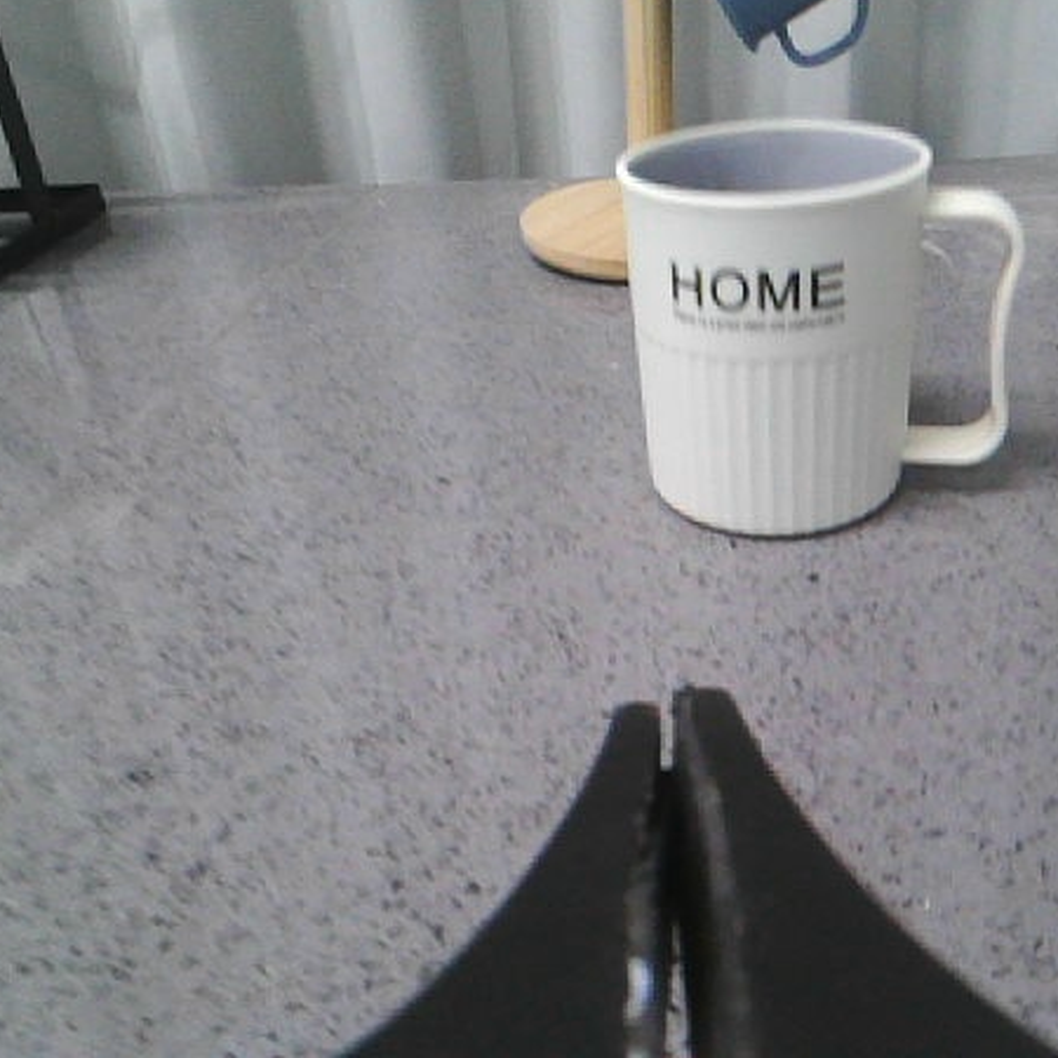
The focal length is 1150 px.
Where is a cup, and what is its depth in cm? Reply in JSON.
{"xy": [772, 229], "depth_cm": 26.8}
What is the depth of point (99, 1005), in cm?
20.0
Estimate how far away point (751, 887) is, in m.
0.08
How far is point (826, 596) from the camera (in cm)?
29.4
